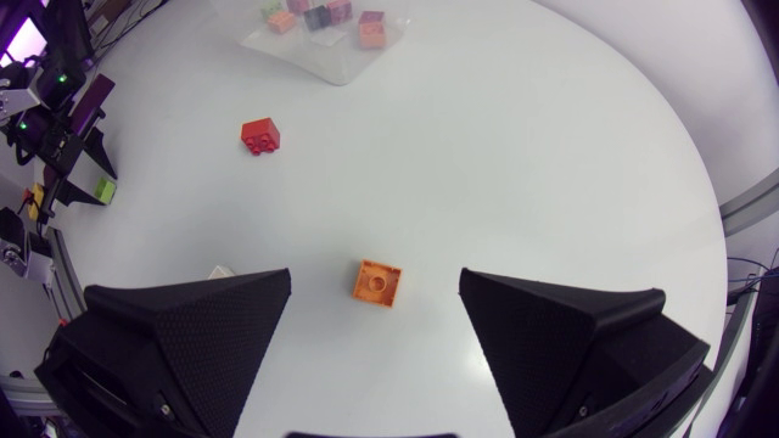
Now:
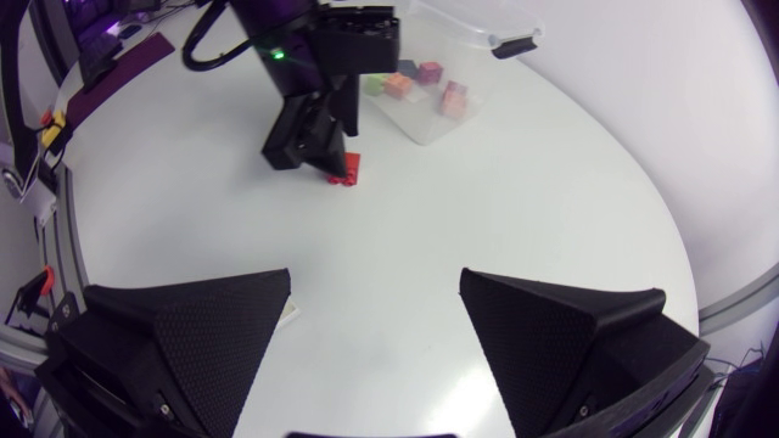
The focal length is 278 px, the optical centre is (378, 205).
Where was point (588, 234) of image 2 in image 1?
[566, 137]
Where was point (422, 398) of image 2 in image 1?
[386, 361]
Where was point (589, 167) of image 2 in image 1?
[555, 62]
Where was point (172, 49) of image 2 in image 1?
[113, 84]
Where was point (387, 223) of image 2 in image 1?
[314, 179]
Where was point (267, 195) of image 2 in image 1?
[203, 187]
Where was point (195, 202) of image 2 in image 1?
[151, 216]
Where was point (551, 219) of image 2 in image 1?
[514, 128]
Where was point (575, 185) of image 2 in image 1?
[539, 85]
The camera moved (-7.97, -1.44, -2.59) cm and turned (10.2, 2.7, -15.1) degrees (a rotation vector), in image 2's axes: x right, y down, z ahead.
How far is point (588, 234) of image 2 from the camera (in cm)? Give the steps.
Match in image 1: (566, 137)
Lens distortion: too large to triangulate
Depth ≈ 30.9 cm
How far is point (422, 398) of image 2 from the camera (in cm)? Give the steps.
Match in image 1: (386, 361)
Lens distortion: too large to triangulate
Depth ≈ 20.1 cm
